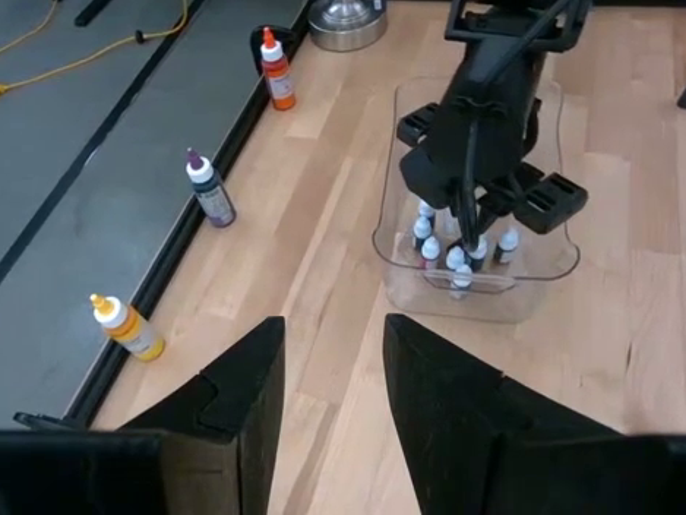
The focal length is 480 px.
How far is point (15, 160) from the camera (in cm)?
223.0
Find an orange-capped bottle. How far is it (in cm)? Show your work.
Location: (277, 68)
Endpoints: (268, 29), (283, 109)
Span in the image = √((283 − 268)² + (109 − 29)²) = 81 px
Actual span ≈ 11.2 cm
Depth = focal length × actual span / span in the image = 480 × 11.2 / 81 = 66.4 cm
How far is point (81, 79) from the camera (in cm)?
252.1
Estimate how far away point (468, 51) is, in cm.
33.9
